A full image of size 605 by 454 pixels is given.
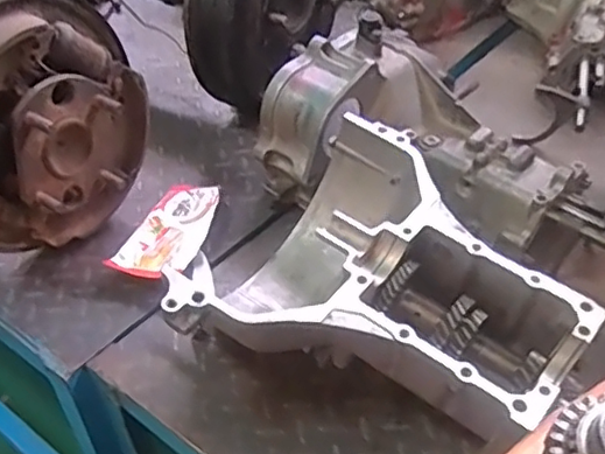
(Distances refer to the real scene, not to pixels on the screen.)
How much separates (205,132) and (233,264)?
0.294 metres

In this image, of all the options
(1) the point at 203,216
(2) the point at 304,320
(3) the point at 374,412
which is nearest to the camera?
(2) the point at 304,320

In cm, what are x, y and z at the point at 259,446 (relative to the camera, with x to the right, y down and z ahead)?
(-3.8, 19.1, 55.7)

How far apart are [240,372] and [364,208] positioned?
0.207 metres

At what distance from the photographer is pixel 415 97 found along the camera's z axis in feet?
2.582

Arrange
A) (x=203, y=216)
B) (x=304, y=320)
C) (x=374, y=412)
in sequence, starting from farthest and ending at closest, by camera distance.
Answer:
(x=203, y=216) > (x=374, y=412) > (x=304, y=320)

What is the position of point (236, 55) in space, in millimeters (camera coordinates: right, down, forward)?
(-88, -212, 883)

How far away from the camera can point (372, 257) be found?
0.598 meters

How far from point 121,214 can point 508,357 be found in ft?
1.587

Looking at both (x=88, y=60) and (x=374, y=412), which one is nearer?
(x=374, y=412)

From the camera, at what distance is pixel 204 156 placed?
0.926m

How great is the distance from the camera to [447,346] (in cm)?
56.6

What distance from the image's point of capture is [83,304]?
698 mm

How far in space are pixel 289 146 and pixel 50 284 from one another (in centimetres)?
30.9

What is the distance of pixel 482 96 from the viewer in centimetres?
97.3

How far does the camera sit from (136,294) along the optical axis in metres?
0.699

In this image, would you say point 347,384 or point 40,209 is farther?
point 40,209

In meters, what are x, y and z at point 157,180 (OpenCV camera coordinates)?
(-0.193, -0.059, 0.884)

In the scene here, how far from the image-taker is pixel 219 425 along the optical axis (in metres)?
0.574

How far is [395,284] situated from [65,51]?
15.56 inches

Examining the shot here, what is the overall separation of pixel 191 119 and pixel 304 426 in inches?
21.48

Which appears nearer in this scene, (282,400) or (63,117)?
(282,400)

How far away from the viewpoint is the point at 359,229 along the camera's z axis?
59.4 cm
